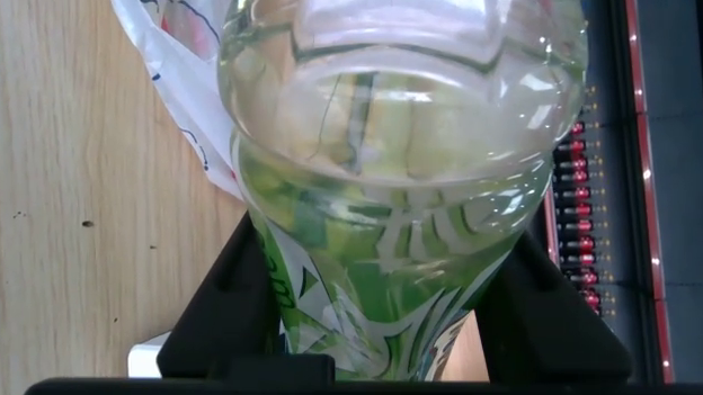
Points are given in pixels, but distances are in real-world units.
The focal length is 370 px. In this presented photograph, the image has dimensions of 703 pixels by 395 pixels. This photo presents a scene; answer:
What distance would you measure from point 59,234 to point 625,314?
210.0 centimetres

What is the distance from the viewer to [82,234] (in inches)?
6.32

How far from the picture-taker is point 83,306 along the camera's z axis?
0.159 m

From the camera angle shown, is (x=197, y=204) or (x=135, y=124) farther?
(x=197, y=204)

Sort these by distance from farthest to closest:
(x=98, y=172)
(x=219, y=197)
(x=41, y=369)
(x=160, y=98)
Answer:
(x=219, y=197) → (x=160, y=98) → (x=98, y=172) → (x=41, y=369)

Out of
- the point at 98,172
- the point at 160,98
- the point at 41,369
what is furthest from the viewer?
the point at 160,98

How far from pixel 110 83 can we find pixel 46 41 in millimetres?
28

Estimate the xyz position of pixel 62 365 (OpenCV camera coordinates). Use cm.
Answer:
(-11.9, 6.9, 15.0)

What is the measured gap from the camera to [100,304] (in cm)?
16.5

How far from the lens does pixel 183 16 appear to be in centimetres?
21.0

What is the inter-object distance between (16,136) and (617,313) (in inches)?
83.38

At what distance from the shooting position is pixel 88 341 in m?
0.159

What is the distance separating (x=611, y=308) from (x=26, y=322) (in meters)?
2.084

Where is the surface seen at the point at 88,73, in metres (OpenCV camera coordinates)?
(-0.123, -0.058, 0.168)

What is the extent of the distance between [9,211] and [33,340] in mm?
51

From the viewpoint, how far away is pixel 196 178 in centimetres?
22.0

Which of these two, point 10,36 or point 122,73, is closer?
point 10,36

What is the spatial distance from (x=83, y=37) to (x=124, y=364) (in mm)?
154

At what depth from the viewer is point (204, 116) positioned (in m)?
0.198

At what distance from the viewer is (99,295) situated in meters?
0.165

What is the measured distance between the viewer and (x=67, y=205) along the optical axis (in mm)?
156

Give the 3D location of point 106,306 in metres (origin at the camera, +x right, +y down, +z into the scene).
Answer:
(-0.113, 0.050, 0.167)

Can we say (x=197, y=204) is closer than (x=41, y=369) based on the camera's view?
No
